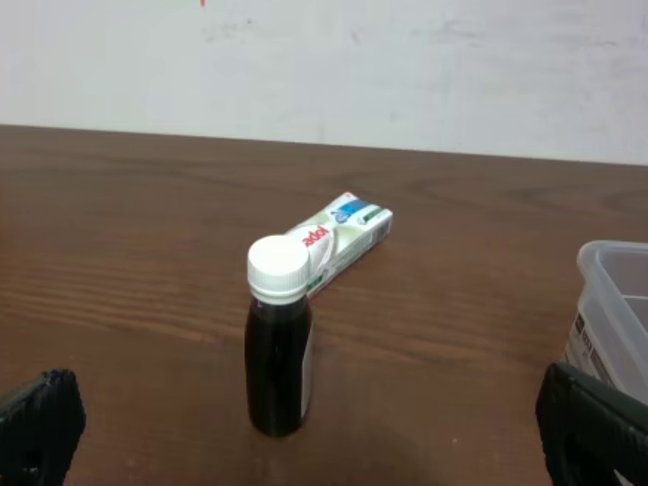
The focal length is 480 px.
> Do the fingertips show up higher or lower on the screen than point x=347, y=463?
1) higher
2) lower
1) higher
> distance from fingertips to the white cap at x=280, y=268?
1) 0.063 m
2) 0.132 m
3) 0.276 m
2) 0.132 m
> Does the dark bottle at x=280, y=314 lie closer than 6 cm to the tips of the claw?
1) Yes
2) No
2) No
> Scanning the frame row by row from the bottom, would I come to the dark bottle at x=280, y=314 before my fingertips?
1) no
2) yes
1) no
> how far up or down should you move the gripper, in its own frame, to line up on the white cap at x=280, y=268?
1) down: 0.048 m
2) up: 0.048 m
1) down: 0.048 m
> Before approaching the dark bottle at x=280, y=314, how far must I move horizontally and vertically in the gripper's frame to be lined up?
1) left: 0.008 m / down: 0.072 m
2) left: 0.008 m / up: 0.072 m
1) left: 0.008 m / down: 0.072 m
